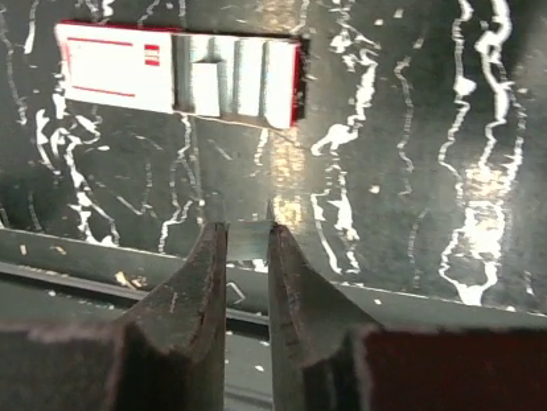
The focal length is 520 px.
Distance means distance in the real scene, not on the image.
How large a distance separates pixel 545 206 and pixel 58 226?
27.3 centimetres

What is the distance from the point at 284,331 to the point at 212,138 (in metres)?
0.19

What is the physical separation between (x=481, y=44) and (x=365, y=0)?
4.9 cm

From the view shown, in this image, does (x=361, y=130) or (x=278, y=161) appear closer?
(x=361, y=130)

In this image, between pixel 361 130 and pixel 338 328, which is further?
pixel 361 130

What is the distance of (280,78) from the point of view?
0.23 meters

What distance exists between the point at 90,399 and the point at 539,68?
0.688ft

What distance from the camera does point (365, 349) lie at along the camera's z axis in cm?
3.7

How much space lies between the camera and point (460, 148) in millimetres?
219

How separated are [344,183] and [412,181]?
3.1cm

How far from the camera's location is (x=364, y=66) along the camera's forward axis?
0.22 metres

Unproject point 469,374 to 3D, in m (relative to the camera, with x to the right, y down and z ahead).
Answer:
(0.012, 0.011, 0.033)

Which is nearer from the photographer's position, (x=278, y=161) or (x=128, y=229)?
(x=278, y=161)

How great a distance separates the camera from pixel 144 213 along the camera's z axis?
29.6 centimetres

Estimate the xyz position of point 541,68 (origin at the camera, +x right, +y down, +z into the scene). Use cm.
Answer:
(10.2, -5.3, 19.7)

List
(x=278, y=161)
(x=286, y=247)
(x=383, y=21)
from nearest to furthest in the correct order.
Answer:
(x=286, y=247) < (x=383, y=21) < (x=278, y=161)

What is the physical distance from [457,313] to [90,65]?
21.8cm

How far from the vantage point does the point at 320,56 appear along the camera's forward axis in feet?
0.74

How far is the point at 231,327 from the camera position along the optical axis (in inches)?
12.12

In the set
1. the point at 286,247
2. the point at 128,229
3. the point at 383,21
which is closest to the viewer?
the point at 286,247

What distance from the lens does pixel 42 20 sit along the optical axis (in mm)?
269

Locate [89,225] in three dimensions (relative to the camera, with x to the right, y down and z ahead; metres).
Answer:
(-0.113, 0.012, 0.316)

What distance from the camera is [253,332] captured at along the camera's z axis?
30.3cm
